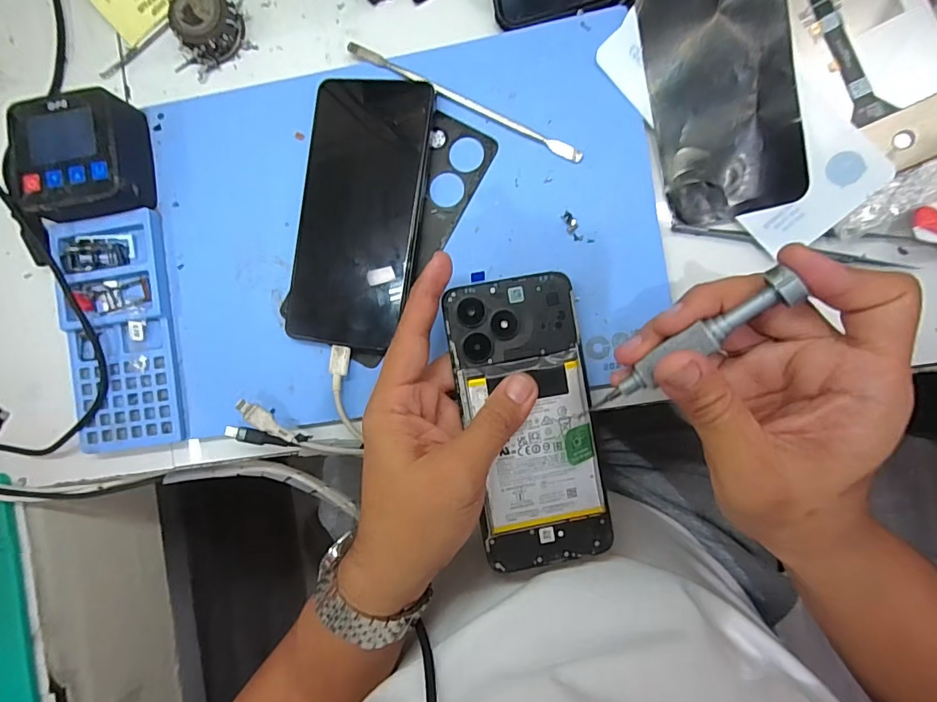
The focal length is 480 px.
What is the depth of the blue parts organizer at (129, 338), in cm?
31.0
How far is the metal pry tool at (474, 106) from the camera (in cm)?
29.8
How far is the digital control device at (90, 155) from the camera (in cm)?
30.7
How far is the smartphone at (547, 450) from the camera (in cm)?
27.5
